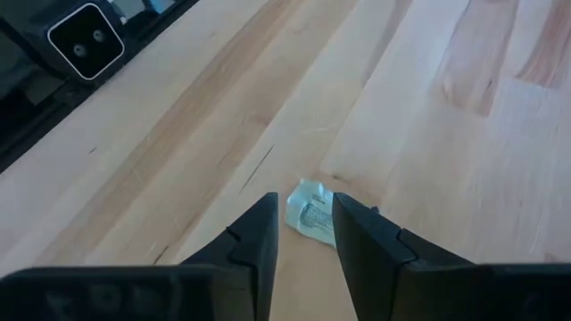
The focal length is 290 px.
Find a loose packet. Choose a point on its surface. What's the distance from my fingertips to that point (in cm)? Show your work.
Where the fingertips would meet: at (312, 209), depth ≈ 10.9 cm
Loose packet: at (311, 214), depth ≈ 16.4 cm
Ahead = object depth - fingertip depth = 16.4 - 10.9 = 5.5 cm
Right of the fingertips ≈ 0.5 cm
Down from the fingertips ≈ 1.2 cm
Straight-line distance = sqrt(ahead^2 + right^2 + down^2) = sqrt(5.5^2 + 0.5^2 + 1.2^2) = 5.7 cm
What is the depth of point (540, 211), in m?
0.166
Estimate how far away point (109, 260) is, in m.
0.160
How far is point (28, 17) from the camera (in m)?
0.198
